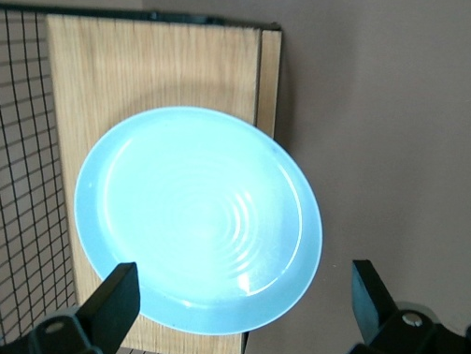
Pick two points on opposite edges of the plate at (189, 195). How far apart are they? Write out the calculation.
True span ≈ 18.3 cm
Edge pixels: (103, 134), (294, 303)
Apparent span = √((294 − 103)² + (303 − 134)²) = 255 px
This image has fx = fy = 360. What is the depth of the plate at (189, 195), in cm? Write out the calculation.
Distance from the camera = focal length × true span ÷ apparent span = 360 × 18.3 ÷ 255 = 25.8 cm
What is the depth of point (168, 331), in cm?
31.9
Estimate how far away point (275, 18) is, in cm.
38.3
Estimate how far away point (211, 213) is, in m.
0.269
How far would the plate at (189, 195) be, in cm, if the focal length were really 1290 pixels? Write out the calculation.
Distance from the camera = focal length × true span ÷ apparent span = 1290 × 18.3 ÷ 255 = 92.6 cm
